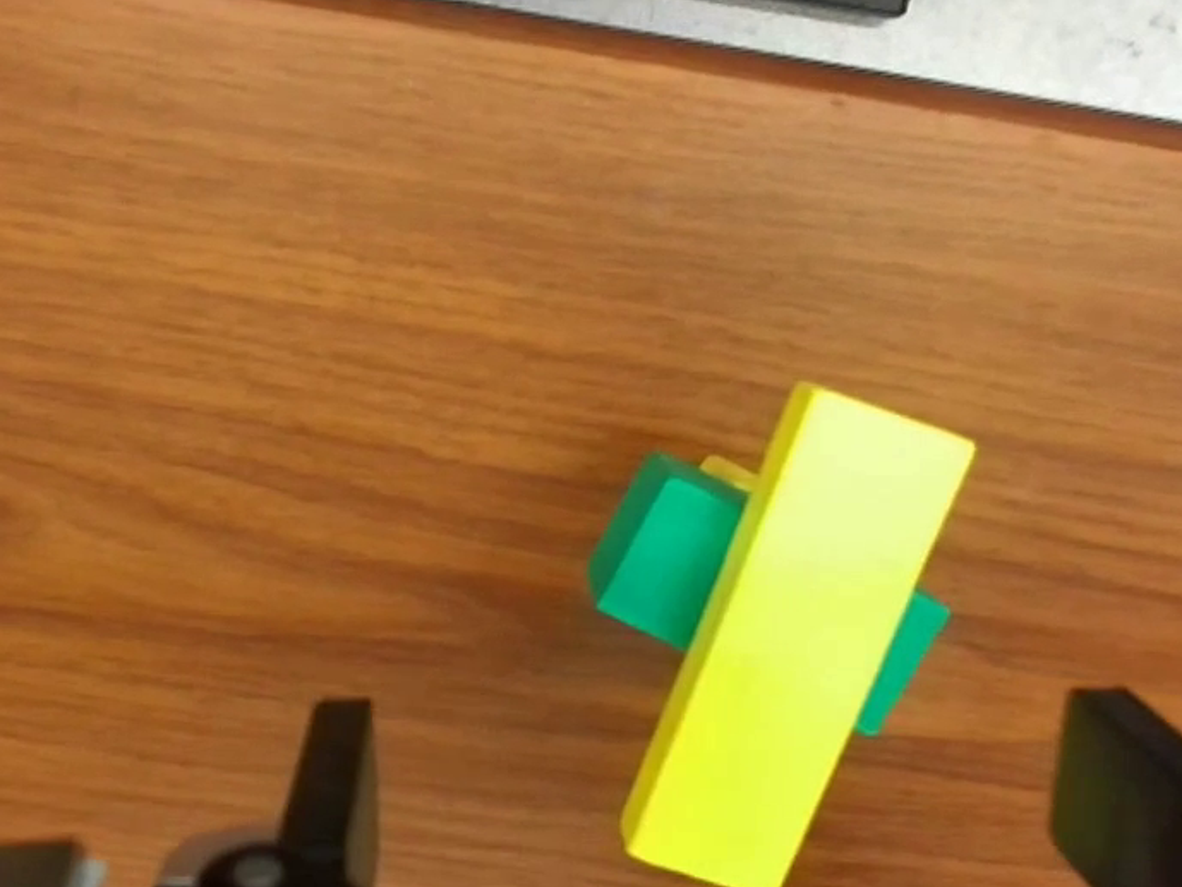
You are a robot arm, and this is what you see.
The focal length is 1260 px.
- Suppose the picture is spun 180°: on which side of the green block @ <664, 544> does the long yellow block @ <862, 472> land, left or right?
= left
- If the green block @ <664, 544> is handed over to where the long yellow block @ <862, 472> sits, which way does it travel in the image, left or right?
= right
